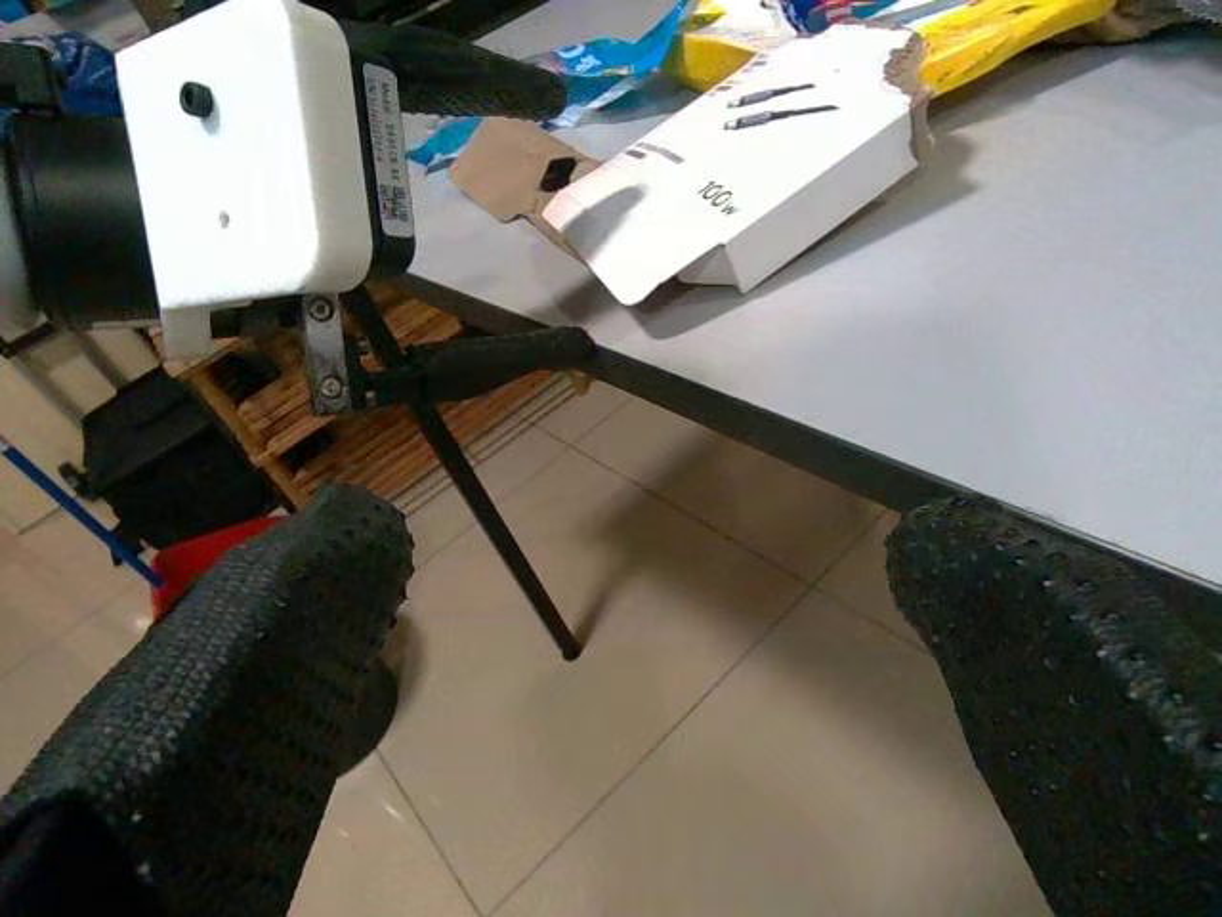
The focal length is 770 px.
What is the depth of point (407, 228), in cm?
16.0
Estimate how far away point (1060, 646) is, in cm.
6.9
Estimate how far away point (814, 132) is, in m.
0.22
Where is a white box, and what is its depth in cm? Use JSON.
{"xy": [715, 199], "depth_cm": 22.8}
